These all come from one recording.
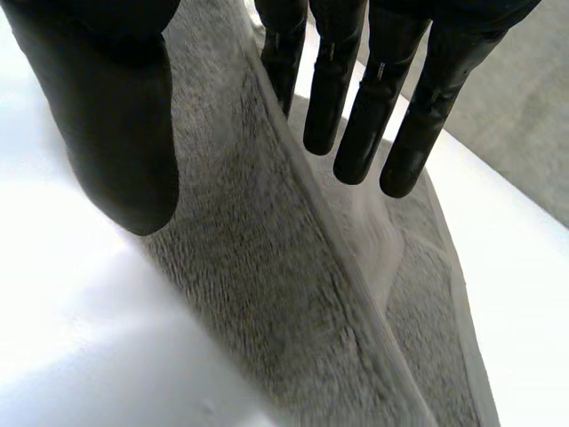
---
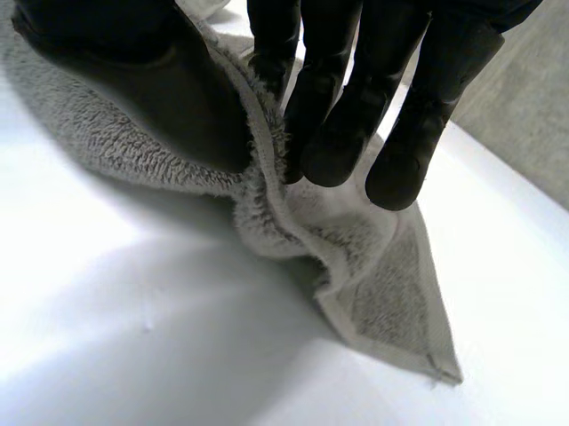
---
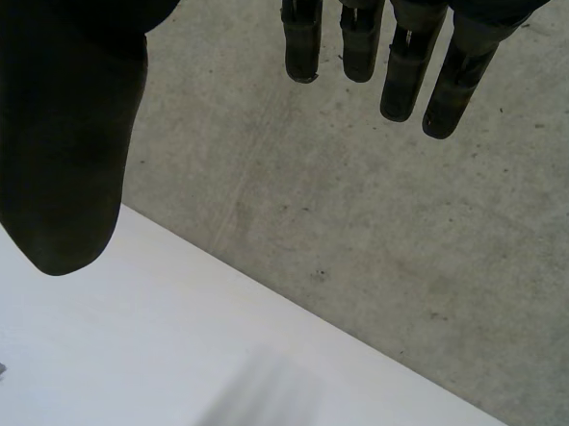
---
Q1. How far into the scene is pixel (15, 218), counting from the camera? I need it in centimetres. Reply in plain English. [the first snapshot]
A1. Somewhere near 14.4 centimetres.

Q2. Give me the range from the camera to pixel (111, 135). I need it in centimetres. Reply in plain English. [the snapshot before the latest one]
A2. About 16.5 centimetres.

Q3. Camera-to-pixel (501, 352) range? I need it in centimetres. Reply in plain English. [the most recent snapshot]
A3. It's roughly 61.3 centimetres from the lens.

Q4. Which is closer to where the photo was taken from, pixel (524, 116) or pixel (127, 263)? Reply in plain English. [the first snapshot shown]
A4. Pixel (127, 263) is nearer.

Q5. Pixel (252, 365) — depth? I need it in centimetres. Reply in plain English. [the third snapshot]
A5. I'd say 48.7 centimetres.

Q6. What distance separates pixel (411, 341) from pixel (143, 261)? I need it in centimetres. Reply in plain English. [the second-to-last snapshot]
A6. I'd say 14.2 centimetres.

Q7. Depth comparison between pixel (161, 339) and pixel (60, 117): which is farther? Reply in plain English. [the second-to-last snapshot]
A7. Pixel (60, 117) is deeper.

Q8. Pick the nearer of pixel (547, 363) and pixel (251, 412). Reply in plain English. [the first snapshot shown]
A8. Pixel (251, 412) is closer to the camera.

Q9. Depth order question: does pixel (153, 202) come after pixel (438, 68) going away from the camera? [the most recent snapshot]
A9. Yes.

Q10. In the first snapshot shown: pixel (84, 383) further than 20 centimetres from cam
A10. No.

